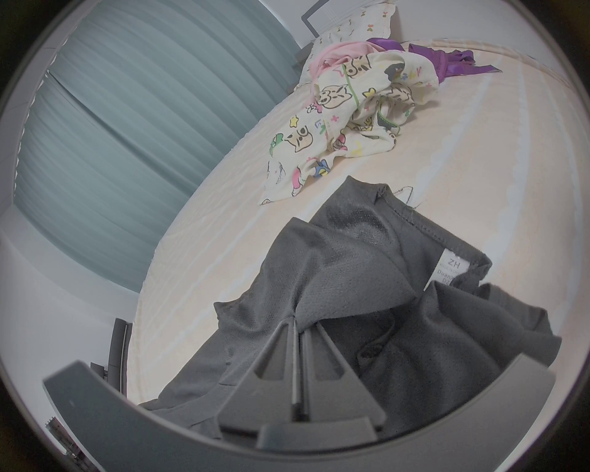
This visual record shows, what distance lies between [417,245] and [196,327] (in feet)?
0.976

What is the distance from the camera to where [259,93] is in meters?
1.052

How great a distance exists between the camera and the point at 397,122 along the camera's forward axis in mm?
158

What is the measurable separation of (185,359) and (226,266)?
0.176m

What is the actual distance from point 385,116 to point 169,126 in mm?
1566

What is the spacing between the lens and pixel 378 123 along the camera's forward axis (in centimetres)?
15.2

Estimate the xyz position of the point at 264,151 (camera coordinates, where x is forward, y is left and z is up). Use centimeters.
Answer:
(41.7, 8.7, 24.2)

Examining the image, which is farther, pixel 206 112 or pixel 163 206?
pixel 163 206

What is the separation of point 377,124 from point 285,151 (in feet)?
0.420

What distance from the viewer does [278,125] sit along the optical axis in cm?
50.1

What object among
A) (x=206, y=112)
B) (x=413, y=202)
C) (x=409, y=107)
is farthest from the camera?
(x=206, y=112)

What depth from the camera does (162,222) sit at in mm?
1344

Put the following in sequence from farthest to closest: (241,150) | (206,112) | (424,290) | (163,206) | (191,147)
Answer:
(163,206) > (191,147) > (206,112) > (241,150) > (424,290)

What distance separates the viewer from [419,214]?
9.9 centimetres

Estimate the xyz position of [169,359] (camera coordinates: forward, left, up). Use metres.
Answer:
(0.213, 0.247, -0.242)

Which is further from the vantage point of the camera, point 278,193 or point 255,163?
point 255,163

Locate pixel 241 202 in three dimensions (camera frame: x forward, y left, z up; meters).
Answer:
(0.311, 0.108, 0.069)

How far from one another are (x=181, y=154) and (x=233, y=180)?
115.6 centimetres

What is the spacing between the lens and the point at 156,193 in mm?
1173

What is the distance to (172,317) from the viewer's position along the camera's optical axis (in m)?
0.275

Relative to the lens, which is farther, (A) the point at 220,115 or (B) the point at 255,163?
(A) the point at 220,115

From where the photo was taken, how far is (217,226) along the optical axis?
0.332m

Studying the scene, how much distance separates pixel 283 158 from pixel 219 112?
1.358 meters
